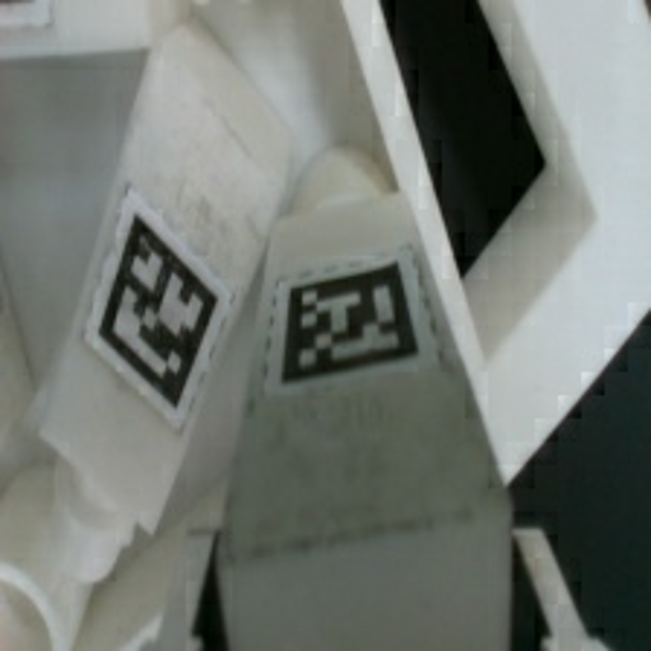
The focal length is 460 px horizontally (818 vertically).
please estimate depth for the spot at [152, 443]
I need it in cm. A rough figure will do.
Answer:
Looks like 12 cm.
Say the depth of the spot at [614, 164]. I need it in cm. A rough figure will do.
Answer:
Roughly 10 cm from the viewpoint.
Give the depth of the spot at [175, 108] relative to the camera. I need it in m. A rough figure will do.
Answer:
I'd say 0.10 m.
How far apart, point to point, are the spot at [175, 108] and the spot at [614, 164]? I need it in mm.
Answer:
98 mm or so.
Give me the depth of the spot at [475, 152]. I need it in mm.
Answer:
The camera is 127 mm from the spot at [475, 152].
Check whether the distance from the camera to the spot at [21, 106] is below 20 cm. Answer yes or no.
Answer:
yes
